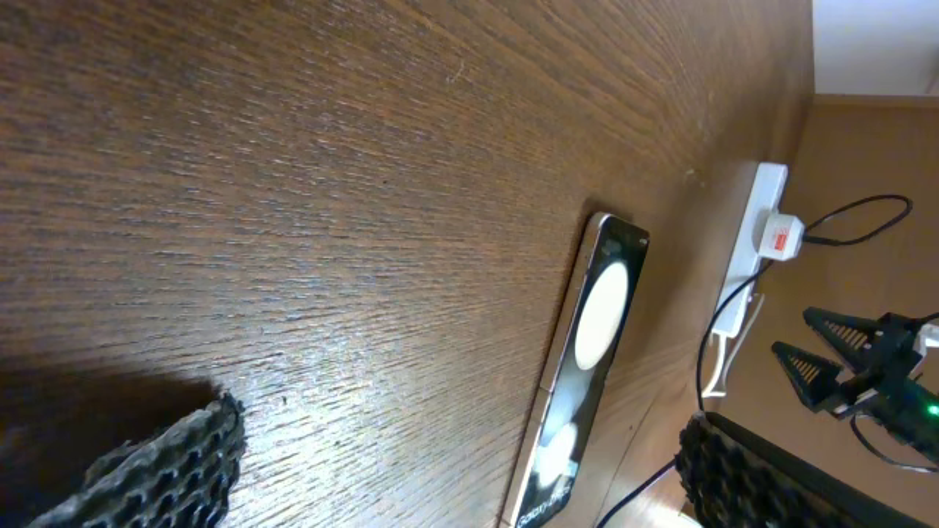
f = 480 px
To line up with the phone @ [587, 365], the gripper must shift right.
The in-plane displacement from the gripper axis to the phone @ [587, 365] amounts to 5.9 centimeters right and 7.8 centimeters down.
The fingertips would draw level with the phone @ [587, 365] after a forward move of 12.2 centimeters.
